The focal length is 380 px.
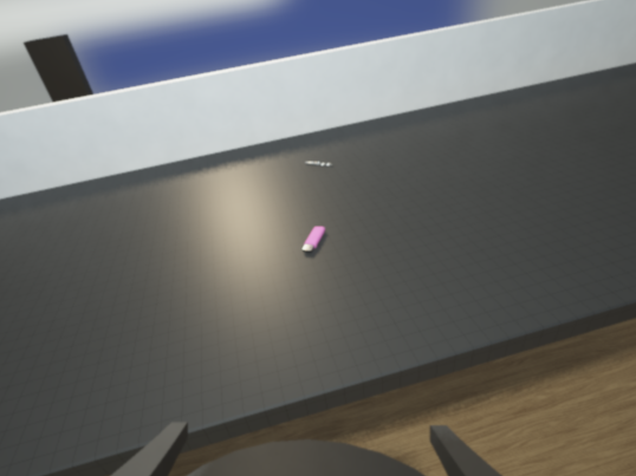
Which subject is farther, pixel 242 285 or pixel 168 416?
pixel 242 285

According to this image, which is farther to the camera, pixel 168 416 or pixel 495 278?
pixel 495 278

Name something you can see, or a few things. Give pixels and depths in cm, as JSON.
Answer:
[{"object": "plug", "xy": [313, 239], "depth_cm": 51.0}]

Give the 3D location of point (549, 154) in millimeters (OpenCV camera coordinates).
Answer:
(381, -138, 652)

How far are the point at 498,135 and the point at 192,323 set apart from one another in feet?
2.12

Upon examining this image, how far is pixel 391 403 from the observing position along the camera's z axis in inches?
48.85

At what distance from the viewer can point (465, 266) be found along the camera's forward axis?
444 mm

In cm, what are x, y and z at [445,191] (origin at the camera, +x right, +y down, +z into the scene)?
(19.2, -6.9, 58.9)

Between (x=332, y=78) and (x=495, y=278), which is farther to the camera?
(x=332, y=78)

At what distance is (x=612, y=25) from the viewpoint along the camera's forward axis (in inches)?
40.71

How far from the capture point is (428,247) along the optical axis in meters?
0.48

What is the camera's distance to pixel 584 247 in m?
0.45

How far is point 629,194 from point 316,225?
0.42 m

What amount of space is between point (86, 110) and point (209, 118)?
0.845ft

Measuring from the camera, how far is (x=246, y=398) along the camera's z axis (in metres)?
0.33

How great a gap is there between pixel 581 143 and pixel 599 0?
588 millimetres

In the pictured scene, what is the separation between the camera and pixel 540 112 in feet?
2.65

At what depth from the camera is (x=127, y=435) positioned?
1.027 ft
